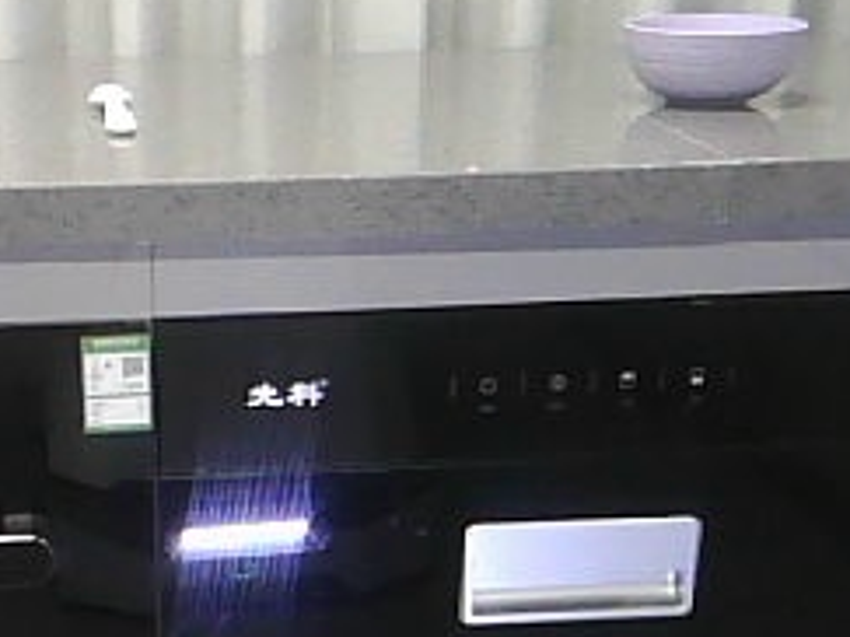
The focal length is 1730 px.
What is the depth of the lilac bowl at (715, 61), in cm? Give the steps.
Real size ≈ 11.6 cm
Endpoints: (631, 61), (795, 61)
Apparent size = 795 - 631 = 164 px
Depth = focal length · real size / apparent size = 1730 · 11.6 / 164 = 122.4 cm
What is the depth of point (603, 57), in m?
1.585
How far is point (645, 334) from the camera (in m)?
1.144
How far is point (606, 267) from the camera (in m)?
1.123
